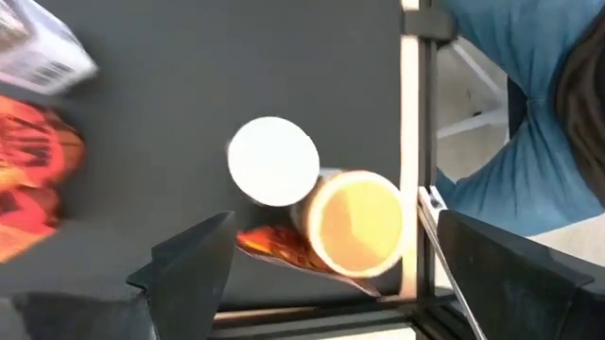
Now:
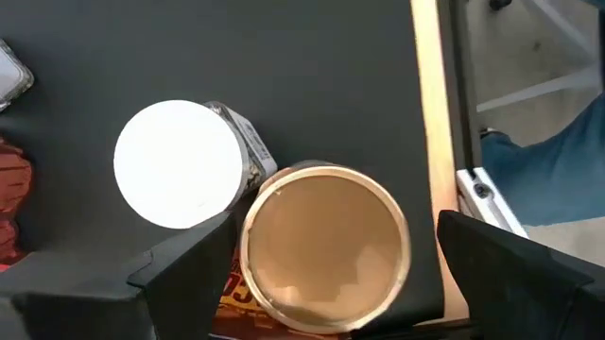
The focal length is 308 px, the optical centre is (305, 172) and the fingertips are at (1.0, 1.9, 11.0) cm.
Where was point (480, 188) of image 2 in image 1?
[433, 201]
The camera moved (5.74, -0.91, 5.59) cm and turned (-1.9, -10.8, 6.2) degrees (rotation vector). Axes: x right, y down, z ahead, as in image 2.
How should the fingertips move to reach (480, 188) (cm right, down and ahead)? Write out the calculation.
Same point in image 1: (433, 201)
Lens distortion: small
Without the rotation = (433, 201) rotated by (1.9, 10.8, -6.2) degrees = (510, 174)
Disparity in x = 510 - 480 = 30 px
Pixels from centre = 510 - 305 = 205 px
Depth = (focal length × move right - pixels from centre × move ahead) / disparity = (308 × 5.74 - 205 × 5.59) / 30 = (1767.92 - 1145.95) / 30 = 621.97 / 30 = 20.7 cm
Right of the camera = (x - centre x) × depth / focal length = (480 - 305) × 20.7 / 308 = 11.8 cm
Down from the camera = (y - centre y) × depth / focal length = (188 - 172) × 20.7 / 308 = 1.1 cm
From the fingertips = (right, down, depth) - fingertips = (11.8, 1.1, 20.7) - (1.0, 1.9, 11.0) = (10.8, -0.8, 9.7) cm
Would the fingertips close on that exact spot? no
